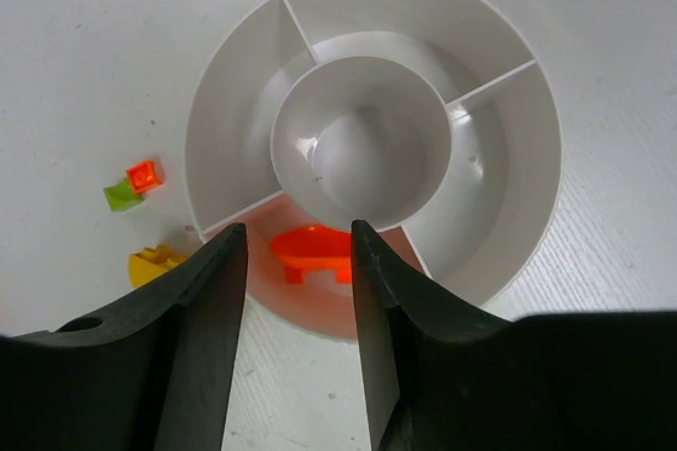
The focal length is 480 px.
Q: Tool tip moves 200 mm along its heading. Still short of the round white divided dish at <359, 142> afterwards? (Y/N)
A: N
Q: Could you estimate how far the small green brick at <121, 197> is from the fingertips of the gripper in mm?
A: The distance from the fingertips to the small green brick at <121, 197> is 180 mm.
Q: How far left/right must the TCP travel to sit in line with the round white divided dish at <359, 142> in mm?
A: Taken left-right from the claw, the round white divided dish at <359, 142> is located 31 mm to the right.
